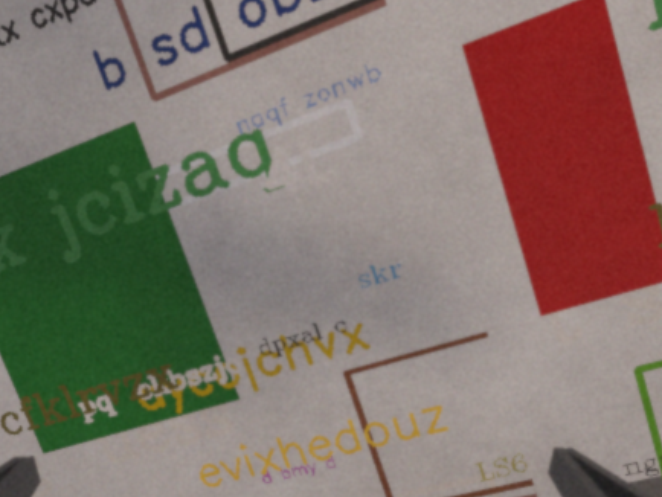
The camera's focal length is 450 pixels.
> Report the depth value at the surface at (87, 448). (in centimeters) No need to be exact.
roughly 15cm
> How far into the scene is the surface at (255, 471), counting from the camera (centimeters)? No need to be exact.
roughly 15cm
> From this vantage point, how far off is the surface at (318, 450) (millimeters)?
roughly 143mm
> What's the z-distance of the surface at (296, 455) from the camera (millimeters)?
roughly 144mm
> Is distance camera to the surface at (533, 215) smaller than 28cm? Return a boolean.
true
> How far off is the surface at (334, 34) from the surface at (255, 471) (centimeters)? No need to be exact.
roughly 14cm
